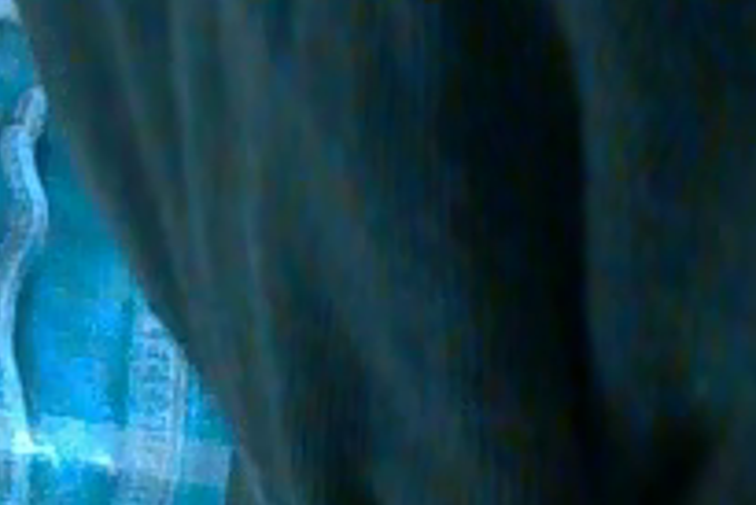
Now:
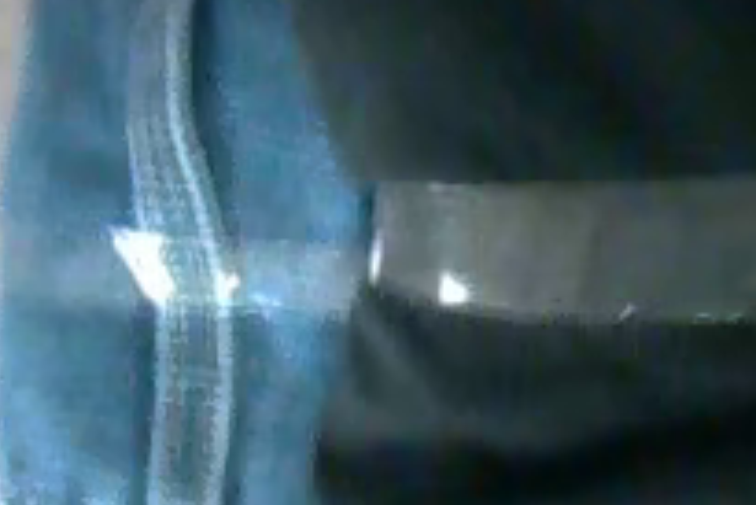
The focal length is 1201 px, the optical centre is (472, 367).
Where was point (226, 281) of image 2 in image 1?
[26, 439]
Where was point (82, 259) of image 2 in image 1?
out of view
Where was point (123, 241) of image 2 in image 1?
out of view
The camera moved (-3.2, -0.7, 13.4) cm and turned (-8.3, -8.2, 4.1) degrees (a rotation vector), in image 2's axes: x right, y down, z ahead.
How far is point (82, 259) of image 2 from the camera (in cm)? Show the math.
Same point in image 1: out of view, so can't triangulate
Estimated depth: about 20.4 cm
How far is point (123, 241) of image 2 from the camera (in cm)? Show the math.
Same point in image 1: out of view, so can't triangulate
Estimated depth: about 20.0 cm
